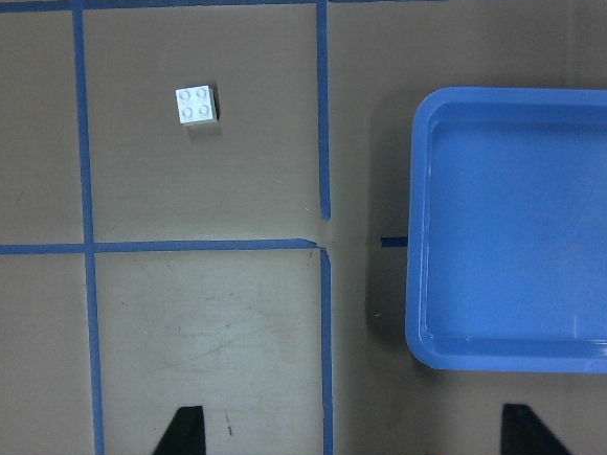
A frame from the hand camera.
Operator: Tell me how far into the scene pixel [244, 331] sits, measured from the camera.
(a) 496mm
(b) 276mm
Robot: a
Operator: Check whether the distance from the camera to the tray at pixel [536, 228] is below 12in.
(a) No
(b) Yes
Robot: a
